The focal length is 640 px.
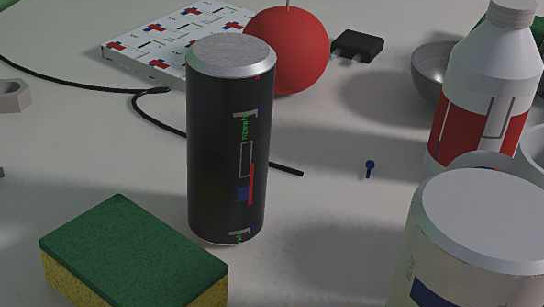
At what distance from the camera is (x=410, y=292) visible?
311 mm

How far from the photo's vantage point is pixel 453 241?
0.28m

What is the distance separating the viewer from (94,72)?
0.61 meters

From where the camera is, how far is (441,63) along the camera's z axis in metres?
0.62

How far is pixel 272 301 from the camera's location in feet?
1.28

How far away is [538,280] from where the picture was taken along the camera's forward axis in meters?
0.28

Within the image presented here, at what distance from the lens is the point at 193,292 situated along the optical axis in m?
0.34

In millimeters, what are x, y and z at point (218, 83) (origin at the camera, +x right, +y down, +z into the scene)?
(-30, -39, 353)

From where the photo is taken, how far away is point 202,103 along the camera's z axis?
0.36 meters

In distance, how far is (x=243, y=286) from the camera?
399 millimetres

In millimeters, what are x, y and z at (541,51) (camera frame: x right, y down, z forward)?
(249, -94, 617)

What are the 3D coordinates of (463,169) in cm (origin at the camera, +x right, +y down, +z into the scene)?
(9.5, 0.8, 32.7)
